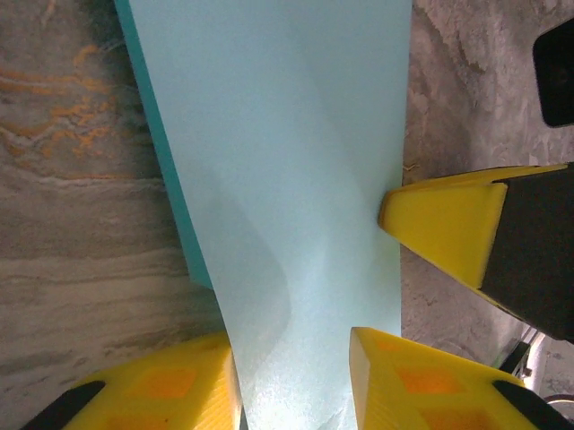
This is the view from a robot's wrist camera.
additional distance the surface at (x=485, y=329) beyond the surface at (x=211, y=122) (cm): 21
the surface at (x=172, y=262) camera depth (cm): 8
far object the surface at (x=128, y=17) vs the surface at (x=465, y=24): surface at (x=465, y=24)
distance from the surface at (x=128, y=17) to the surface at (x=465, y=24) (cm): 15
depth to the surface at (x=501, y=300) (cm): 11
